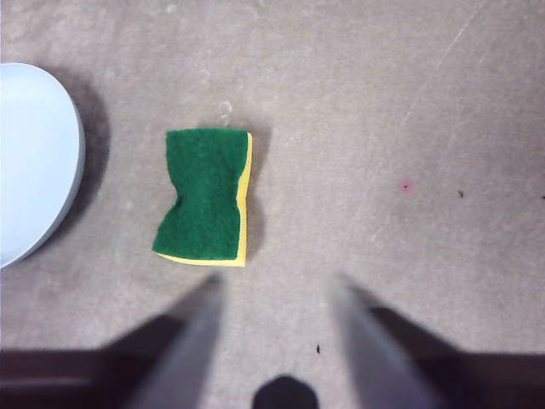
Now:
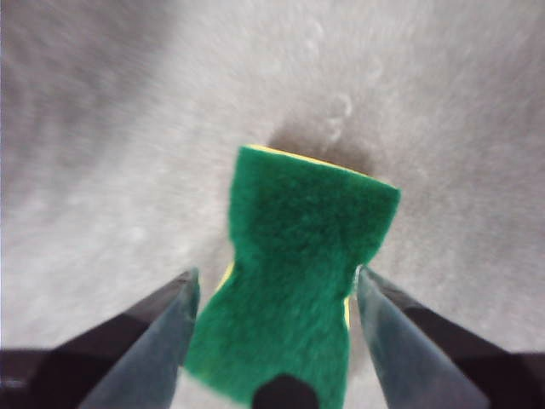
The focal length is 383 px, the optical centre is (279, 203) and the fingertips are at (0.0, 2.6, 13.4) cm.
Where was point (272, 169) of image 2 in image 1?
[184, 137]
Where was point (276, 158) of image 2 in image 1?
[185, 131]
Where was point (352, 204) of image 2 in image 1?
[223, 143]
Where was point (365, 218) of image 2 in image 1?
[232, 149]
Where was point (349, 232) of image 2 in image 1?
[226, 158]
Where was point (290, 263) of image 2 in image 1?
[200, 179]
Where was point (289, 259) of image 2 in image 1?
[198, 178]
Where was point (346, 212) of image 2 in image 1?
[221, 148]
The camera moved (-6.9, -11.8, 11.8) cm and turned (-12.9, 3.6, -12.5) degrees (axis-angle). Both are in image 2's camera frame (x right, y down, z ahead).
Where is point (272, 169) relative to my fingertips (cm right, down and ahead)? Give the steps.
Same point in image 1: (184, 137)
Lens distortion: small
Corrected for the turn = (184, 137) rotated by (12.9, -3.6, 12.5) degrees = (178, 17)
Parallax in y = 17 - 169 = -152 px
Pixels from centre = 17 - 203 = -186 px
Depth = (focal length * move down - pixels from centre * move ahead) / parallax = (383 * (-11.8) - (-186) * 11.8) / (-152) = (-4519.4 - (-2194.8)) / (-152) = -2324.6 / (-152) = 15.3 cm
Right of the camera = (x - centre x) * depth / focal length = (272 - 279) * 15.3 / 383 = -0.3 cm
Down from the camera = (y - centre y) * depth / focal length = (169 - 203) * 15.3 / 383 = -1.4 cm
Offset = (right, down, depth) - fingertips = (-0.3, -1.4, 15.3) - (0.0, 2.6, 13.4) = (-0.3, -4.0, 1.9) cm
If I closed now, would that point be between the fingertips? no
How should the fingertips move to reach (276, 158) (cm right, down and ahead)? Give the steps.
Same point in image 1: (185, 131)
Lens distortion: small
Corrected for the turn = (185, 131) rotated by (12.9, -3.6, 12.5) degrees = (180, 11)
Parallax in y = 11 - 158 = -147 px
Pixels from centre = 11 - 203 = -192 px
Depth = (focal length * move down - pixels from centre * move ahead) / parallax = (383 * (-11.8) - (-192) * 11.8) / (-147) = (-4519.4 - (-2265.6)) / (-147) = -2253.8 / (-147) = 15.3 cm
Right of the camera = (x - centre x) * depth / focal length = (276 - 279) * 15.3 / 383 = -0.1 cm
Down from the camera = (y - centre y) * depth / focal length = (158 - 203) * 15.3 / 383 = -1.8 cm
Offset = (right, down, depth) - fingertips = (-0.1, -1.8, 15.3) - (0.0, 2.6, 13.4) = (-0.1, -4.4, 1.9) cm
If I closed now, would that point be between the fingertips? no
